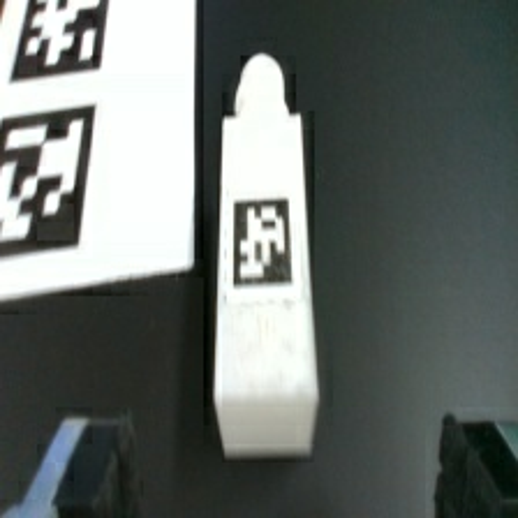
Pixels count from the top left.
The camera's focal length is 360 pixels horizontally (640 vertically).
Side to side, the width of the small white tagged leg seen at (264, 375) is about 2.9 cm.
